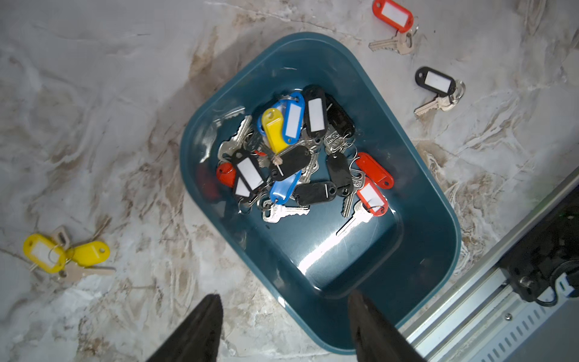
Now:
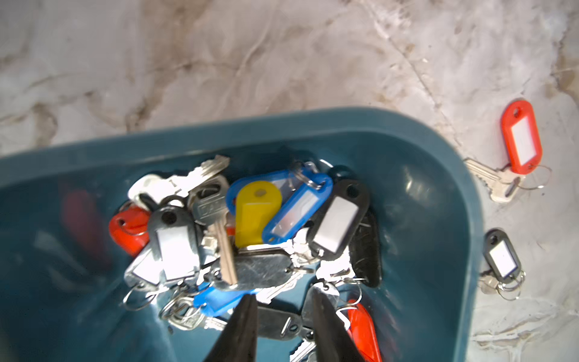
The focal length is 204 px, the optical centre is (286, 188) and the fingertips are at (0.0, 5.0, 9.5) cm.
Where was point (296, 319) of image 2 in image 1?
[330, 184]
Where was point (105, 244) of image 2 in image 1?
[219, 187]
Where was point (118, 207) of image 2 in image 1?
[216, 166]
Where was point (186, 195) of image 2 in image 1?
[241, 145]
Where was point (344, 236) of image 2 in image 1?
[323, 118]
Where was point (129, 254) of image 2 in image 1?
[230, 187]
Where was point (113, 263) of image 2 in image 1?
[226, 195]
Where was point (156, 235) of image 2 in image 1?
[237, 167]
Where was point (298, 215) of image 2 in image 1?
[296, 121]
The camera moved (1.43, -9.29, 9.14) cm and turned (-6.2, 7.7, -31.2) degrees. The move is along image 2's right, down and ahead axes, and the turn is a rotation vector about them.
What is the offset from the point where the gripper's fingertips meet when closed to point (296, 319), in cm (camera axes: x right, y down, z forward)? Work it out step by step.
In image 1: (330, 184)
Lens distortion: small
With the camera's turn undone = (330, 184) rotated by (6.2, -7.7, 31.2) degrees = (305, 179)
Disparity in y = 179 - 319 = -140 px
Pixels from centre = 179 - 188 = -9 px
Depth = (focal length * move down - pixels from centre * move ahead) / disparity = (204 * (-9.29) - (-9) * 9.14) / (-140) = (-1895.16 - (-82.26)) / (-140) = -1812.9 / (-140) = 12.9 cm
Right of the camera ≈ 0.6 cm
Down from the camera ≈ 7.7 cm
From the fingertips = (right, down, depth) - fingertips = (0.6, 7.7, 12.9) - (0.0, 5.0, 9.5) = (0.6, 2.7, 3.4) cm
Between the fingers? no
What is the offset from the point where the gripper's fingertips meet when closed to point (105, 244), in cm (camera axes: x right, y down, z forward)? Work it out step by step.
In image 1: (219, 187)
Lens distortion: small
With the camera's turn undone = (219, 187) rotated by (6.2, -7.7, 31.2) degrees = (204, 120)
Disparity in y = 120 - 244 = -124 px
Pixels from centre = 120 - 188 = -68 px
Depth = (focal length * move down - pixels from centre * move ahead) / disparity = (204 * (-9.29) - (-68) * 9.14) / (-124) = (-1895.16 - (-621.52)) / (-124) = -1273.64 / (-124) = 10.3 cm
Right of the camera = (x - centre x) * depth / focal length = (105 - 286) * 10.3 / 204 = -9.1 cm
Down from the camera = (y - centre y) * depth / focal length = (244 - 188) * 10.3 / 204 = 2.8 cm
From the fingertips = (right, down, depth) - fingertips = (-9.1, 2.8, 10.3) - (0.0, 5.0, 9.5) = (-9.1, -2.2, 0.8) cm
Between the fingers? no
